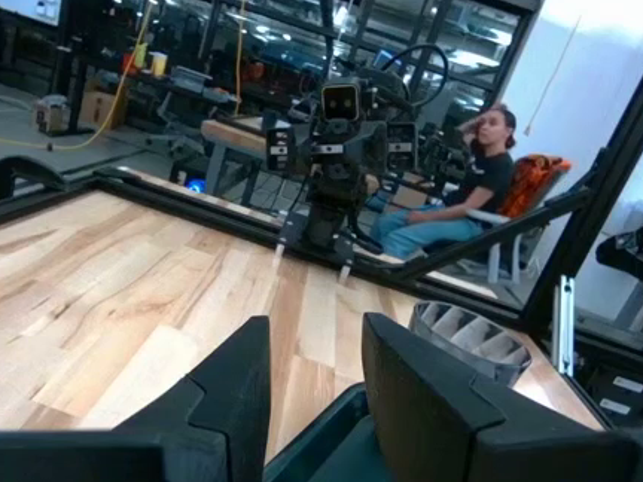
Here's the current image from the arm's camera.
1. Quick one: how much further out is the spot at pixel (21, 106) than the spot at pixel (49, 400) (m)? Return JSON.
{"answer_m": 4.09}
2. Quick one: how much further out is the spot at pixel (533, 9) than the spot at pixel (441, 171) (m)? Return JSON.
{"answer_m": 1.92}
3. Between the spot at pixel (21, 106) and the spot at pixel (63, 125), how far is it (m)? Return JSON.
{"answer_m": 0.81}
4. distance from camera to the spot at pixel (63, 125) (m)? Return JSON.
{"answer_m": 4.02}
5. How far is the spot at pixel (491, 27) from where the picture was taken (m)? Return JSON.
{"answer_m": 4.43}
